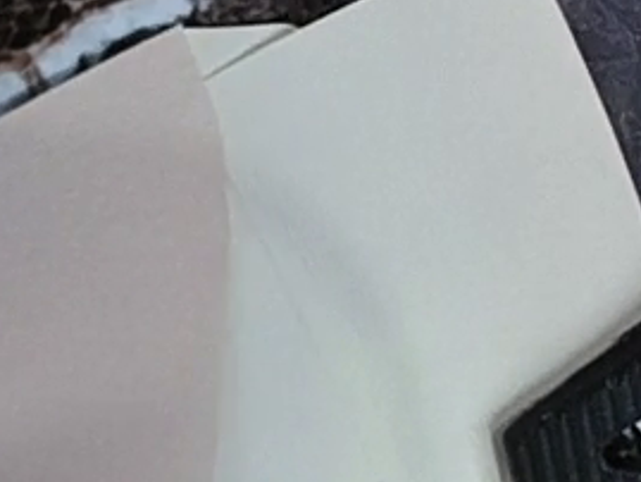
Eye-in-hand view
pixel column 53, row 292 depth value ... 8.3 cm
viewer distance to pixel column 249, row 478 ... 9.6 cm
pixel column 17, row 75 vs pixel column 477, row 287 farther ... pixel column 477, row 287
